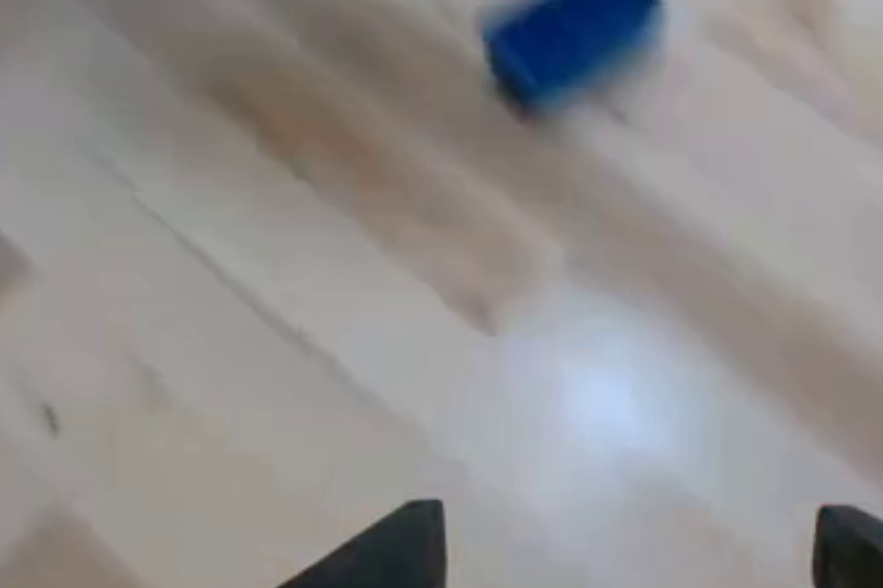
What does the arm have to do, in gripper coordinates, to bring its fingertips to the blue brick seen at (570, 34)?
7 millimeters to the left / 70 millimeters up / 244 millimeters forward

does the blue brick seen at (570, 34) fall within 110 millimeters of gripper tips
No

